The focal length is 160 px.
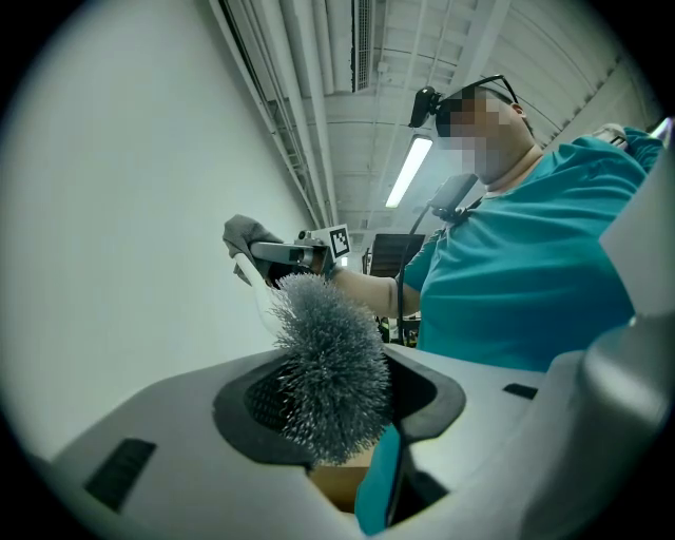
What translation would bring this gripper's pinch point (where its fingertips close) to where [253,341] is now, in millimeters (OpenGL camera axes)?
(-629, -474, -926)

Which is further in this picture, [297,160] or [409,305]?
[297,160]

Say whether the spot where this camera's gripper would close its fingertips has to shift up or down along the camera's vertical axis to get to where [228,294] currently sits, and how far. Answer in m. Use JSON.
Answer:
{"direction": "down", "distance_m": 0.093}

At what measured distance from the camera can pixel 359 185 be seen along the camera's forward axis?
2.216m

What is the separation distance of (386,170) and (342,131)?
763mm

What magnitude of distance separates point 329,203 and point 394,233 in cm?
199.7

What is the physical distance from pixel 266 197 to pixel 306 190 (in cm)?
90.7

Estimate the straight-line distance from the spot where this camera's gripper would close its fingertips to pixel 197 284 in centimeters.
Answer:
83.1

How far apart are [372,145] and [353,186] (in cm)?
75.3

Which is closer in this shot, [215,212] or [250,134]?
[215,212]

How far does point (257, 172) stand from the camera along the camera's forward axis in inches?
41.93

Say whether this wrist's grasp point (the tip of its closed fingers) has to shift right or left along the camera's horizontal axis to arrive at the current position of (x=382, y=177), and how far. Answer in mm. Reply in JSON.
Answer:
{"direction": "right", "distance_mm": 582}

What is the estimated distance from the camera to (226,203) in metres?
0.775

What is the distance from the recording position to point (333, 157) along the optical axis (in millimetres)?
1739

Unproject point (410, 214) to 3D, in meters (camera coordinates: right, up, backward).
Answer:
(1.408, 1.070, -2.823)

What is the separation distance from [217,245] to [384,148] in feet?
6.385

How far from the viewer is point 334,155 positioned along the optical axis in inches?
67.39

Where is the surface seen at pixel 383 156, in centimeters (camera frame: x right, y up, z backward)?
(56.2, 140.4, -168.4)

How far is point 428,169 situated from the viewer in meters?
1.778

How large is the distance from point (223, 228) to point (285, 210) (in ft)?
3.274

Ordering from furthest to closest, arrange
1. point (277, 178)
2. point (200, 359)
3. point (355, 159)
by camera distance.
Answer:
point (355, 159)
point (277, 178)
point (200, 359)

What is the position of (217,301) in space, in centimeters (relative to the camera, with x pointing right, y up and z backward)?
(-64.7, -16.9, -73.0)

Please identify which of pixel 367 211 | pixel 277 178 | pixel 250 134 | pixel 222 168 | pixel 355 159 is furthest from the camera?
pixel 367 211

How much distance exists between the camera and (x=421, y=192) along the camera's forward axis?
7.340ft

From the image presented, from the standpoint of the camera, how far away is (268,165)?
120.4 cm

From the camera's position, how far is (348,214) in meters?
2.988

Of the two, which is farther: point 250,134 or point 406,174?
point 406,174
